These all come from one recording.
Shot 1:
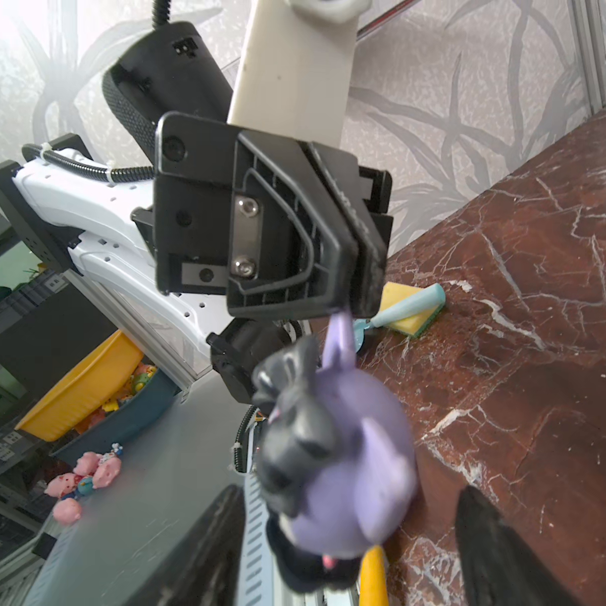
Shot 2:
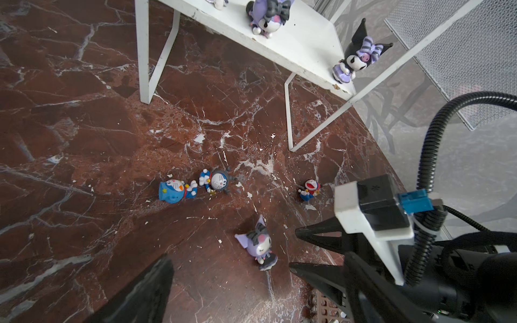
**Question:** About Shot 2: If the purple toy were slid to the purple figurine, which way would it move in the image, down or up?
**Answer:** down

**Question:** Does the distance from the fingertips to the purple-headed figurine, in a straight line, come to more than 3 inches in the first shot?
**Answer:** nope

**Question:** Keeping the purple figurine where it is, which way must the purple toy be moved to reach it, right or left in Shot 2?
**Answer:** left

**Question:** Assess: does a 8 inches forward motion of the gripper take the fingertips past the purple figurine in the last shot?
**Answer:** yep

